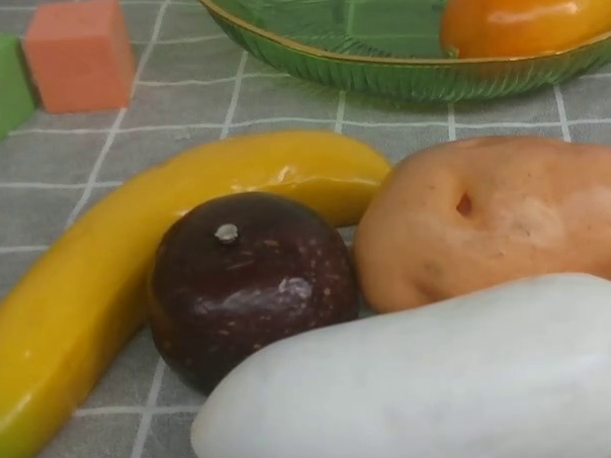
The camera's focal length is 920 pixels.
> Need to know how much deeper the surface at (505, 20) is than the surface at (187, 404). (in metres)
0.092 meters.
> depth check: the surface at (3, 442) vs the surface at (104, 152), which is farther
The surface at (104, 152).
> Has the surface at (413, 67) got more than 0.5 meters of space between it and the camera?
No.
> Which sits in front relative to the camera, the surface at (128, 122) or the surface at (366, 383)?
The surface at (366, 383).
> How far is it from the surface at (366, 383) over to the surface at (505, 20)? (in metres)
0.216 meters.
